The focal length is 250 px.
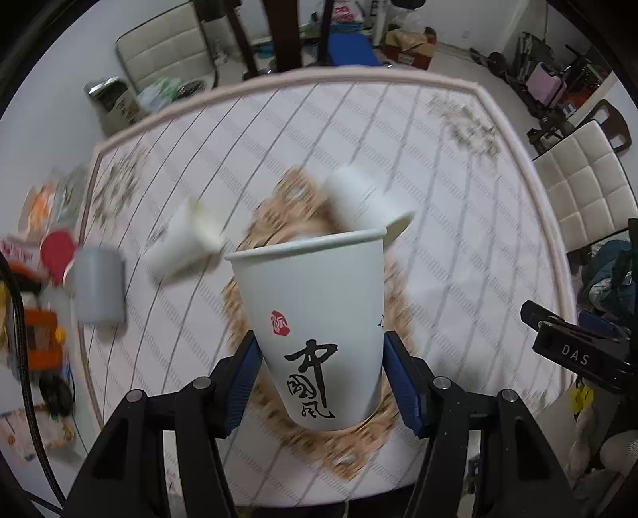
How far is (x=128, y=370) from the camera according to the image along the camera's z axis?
0.831 ft

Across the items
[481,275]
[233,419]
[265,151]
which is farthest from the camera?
[265,151]

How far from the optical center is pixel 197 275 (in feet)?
0.917

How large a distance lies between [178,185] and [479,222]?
1.461 feet

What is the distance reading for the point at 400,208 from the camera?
22.8 cm

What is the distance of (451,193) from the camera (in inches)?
11.91

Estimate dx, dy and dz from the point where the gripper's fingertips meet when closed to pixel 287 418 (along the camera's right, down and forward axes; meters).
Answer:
(-0.038, 0.140, 0.119)

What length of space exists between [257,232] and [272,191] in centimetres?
5.8

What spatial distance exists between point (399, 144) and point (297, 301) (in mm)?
331

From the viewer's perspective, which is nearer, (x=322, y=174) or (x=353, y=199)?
(x=353, y=199)

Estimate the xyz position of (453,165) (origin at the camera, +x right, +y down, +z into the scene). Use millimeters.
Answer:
(205, -161, 312)

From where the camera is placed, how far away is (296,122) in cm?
32.2

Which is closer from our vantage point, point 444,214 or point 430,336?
point 430,336

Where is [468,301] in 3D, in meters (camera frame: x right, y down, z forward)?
(0.191, 0.040, 0.275)

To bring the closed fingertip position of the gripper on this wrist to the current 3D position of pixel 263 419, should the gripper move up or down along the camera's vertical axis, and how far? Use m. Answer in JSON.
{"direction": "down", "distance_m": 0.143}

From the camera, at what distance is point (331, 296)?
0.082m

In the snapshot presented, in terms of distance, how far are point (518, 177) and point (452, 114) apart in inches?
6.60

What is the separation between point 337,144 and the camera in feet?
1.030

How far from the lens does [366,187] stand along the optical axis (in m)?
0.237

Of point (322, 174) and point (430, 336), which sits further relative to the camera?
point (322, 174)

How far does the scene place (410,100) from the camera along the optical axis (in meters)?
0.338

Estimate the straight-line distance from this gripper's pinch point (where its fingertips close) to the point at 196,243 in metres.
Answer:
0.172

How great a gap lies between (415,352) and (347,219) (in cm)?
17.3

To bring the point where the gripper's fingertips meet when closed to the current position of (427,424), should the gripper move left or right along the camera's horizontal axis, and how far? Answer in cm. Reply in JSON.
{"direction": "right", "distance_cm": 3.3}

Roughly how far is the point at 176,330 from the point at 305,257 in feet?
0.895

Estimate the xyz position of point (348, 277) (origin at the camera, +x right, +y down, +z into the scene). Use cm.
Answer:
(1.0, 0.2, 8.2)

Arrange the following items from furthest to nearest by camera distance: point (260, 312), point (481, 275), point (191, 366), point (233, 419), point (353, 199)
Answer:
point (481, 275) → point (191, 366) → point (353, 199) → point (260, 312) → point (233, 419)
